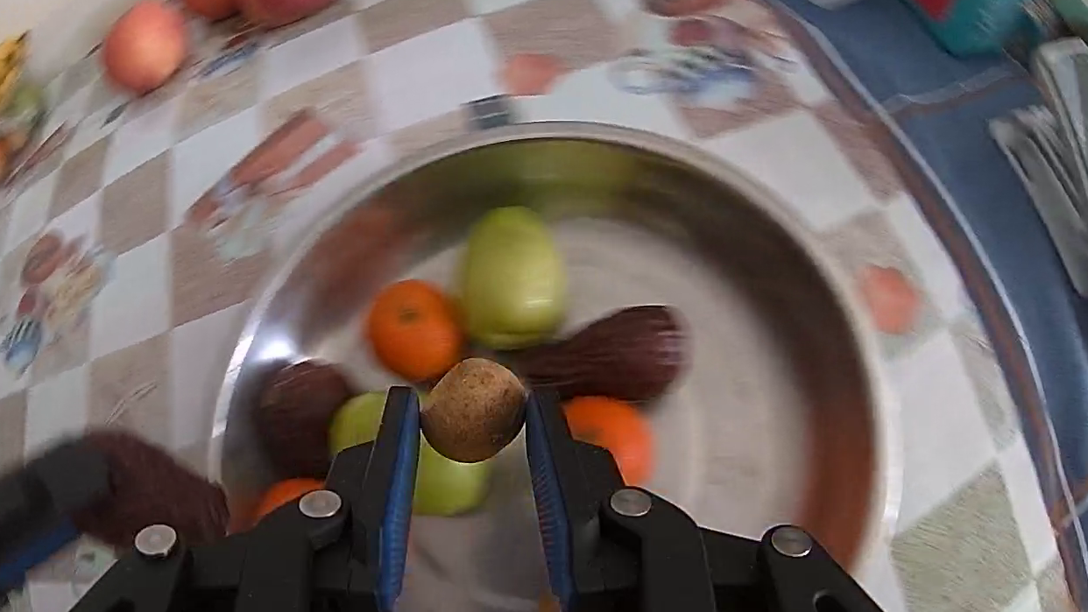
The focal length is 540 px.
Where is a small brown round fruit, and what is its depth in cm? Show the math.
Location: (470, 415)
Edges: (435, 450), (512, 373)
Size in pixels = sqrt((512 - 435)^2 + (450 - 373)^2) = 109 px
True size ≈ 2.5 cm
Depth = focal length * true size / size in pixels = 540 * 2.5 / 109 = 12.4 cm
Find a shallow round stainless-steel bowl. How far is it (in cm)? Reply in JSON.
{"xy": [773, 427], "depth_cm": 15.6}
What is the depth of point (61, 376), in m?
0.242
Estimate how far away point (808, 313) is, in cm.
15.6
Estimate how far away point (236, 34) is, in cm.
35.2
